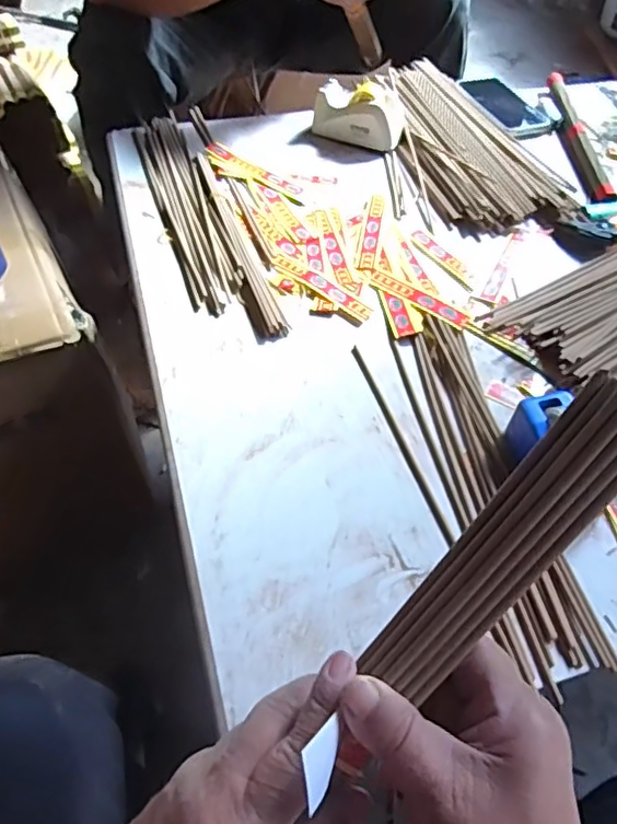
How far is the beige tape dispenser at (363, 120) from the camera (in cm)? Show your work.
Opposite edges: (312, 118), (405, 118)
Actual size ≈ 12.2 cm
Size in the image = 405 − 312 = 93 px
Focal length ≈ 630 px
Depth = focal length × actual size ÷ size in the image = 630 × 12.2 ÷ 93 = 82.6 cm
